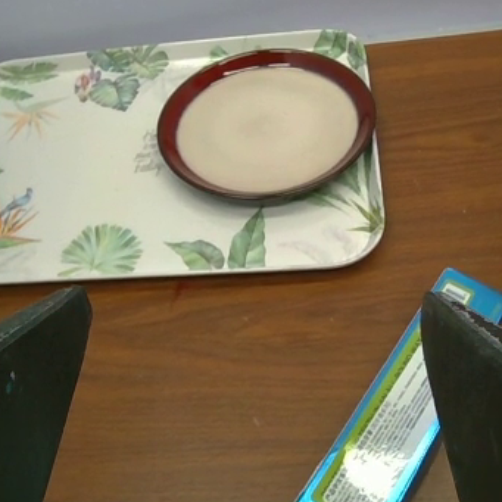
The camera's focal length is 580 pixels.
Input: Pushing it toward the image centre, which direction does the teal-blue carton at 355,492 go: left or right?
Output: Left
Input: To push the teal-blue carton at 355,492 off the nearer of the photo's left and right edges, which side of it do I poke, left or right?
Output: Left
